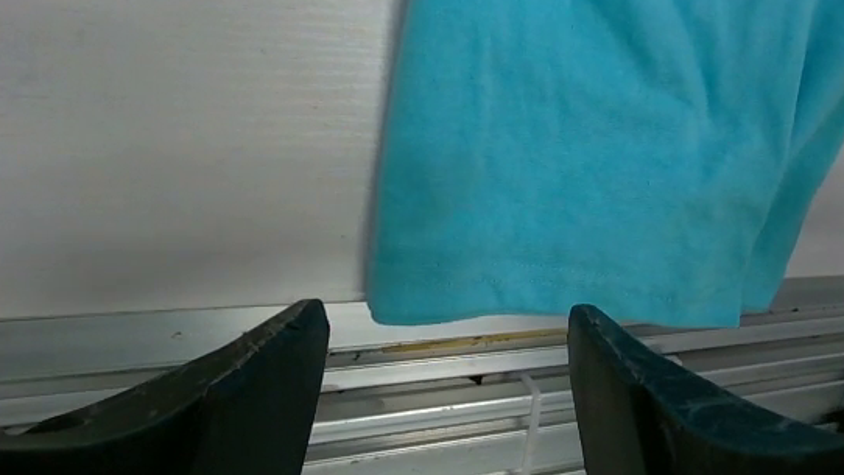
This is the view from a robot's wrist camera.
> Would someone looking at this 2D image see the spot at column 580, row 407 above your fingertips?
no
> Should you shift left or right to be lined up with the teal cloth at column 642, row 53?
right
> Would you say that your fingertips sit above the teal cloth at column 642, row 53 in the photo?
no
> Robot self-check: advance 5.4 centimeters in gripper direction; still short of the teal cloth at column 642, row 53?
yes
